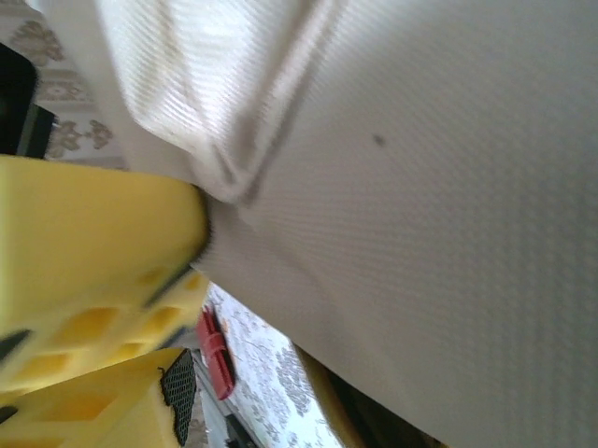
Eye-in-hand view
> How far is pixel (87, 115) away from pixel (120, 200)? [mm]
Best guess: 631 millimetres.
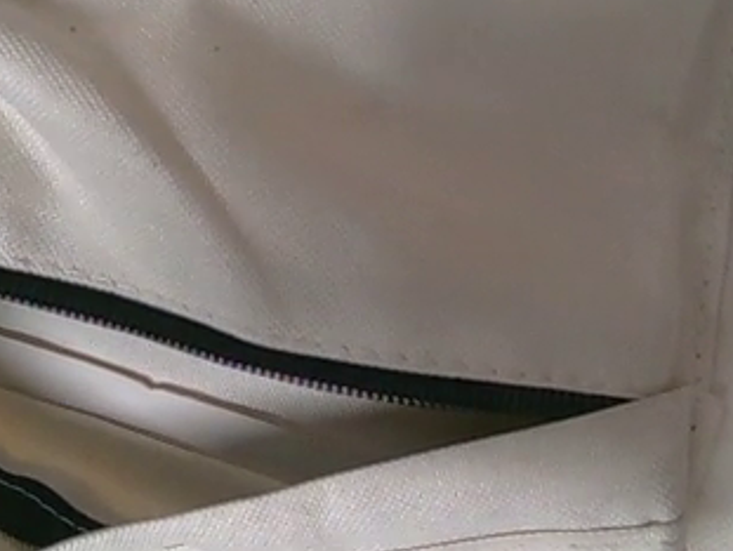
> How far is pixel (616, 446) away from pixel (404, 519)? [mm]
Best guess: 37 millimetres.
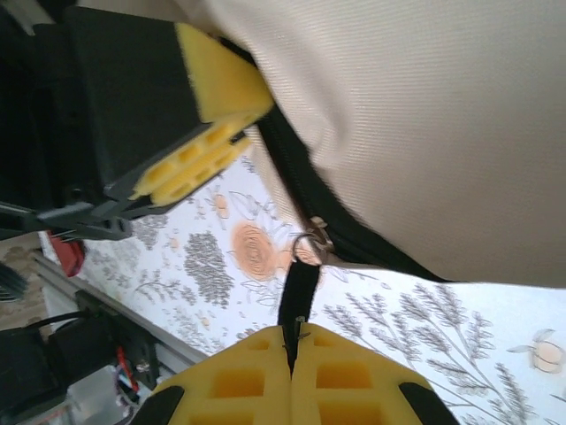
> How far is pixel (132, 91) away from pixel (464, 388)? [mm]
Best guess: 185 millimetres.
